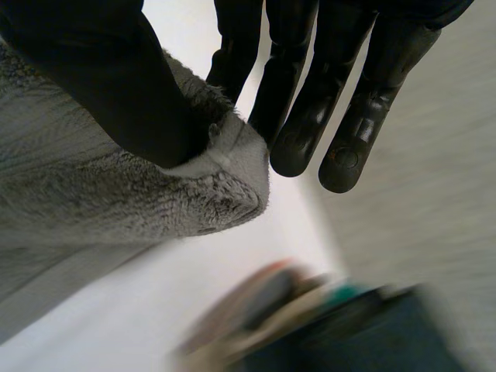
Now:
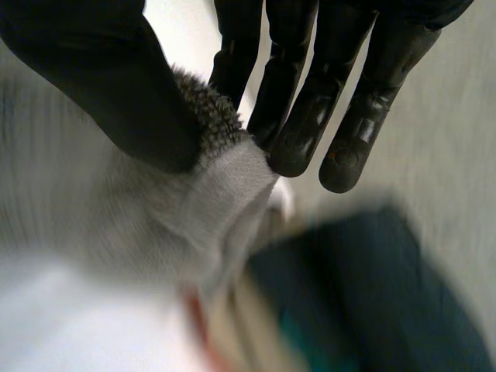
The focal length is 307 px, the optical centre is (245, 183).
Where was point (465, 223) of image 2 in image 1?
out of view
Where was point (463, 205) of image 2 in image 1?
out of view
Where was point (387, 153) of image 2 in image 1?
[483, 217]
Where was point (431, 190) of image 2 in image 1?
out of view
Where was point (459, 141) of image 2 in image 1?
out of view
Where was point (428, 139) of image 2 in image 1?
out of view
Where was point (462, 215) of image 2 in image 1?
out of view
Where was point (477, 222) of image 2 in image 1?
out of view
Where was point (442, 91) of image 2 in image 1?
out of view
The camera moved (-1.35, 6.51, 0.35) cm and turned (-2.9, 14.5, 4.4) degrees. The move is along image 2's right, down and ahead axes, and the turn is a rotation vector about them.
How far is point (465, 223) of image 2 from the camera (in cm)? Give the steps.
In image 1: out of view, so can't triangulate
Depth by eye: about 60.5 cm
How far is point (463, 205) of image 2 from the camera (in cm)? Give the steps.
In image 1: out of view, so can't triangulate
Depth by eye: about 59.5 cm
